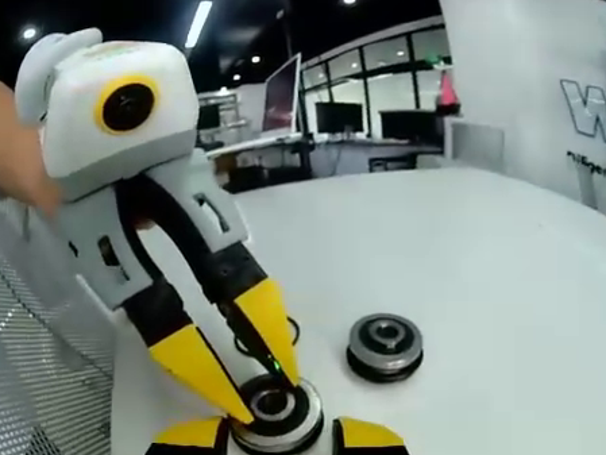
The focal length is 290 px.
* **wheel (x, y):** (277, 416)
